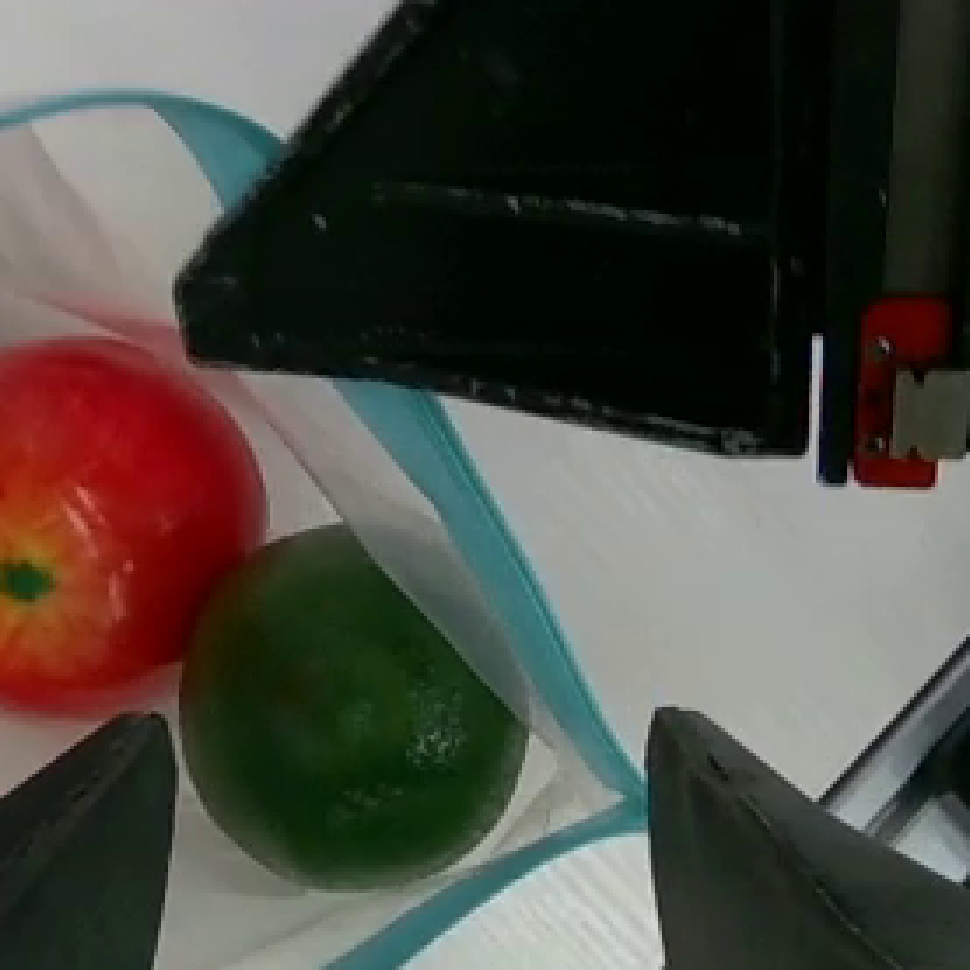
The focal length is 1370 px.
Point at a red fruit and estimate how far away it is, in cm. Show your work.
Position in the image: (110, 502)
Opposite edges: (63, 712), (129, 343)
Apparent span = √((129 - 63)² + (712 - 343)²) = 375 px
Real span ≈ 7.5 cm
Depth = focal length × real span / apparent span = 1370 × 7.5 / 375 = 27.4 cm
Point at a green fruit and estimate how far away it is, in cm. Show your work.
Position in the image: (351, 747)
Opposite edges: (214, 600), (450, 863)
Apparent span = √((450 - 214)² + (863 - 600)²) = 353 px
Real span ≈ 6.5 cm
Depth = focal length × real span / apparent span = 1370 × 6.5 / 353 = 25.2 cm
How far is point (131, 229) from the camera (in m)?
0.349
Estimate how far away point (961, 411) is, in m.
0.122
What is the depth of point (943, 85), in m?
0.109
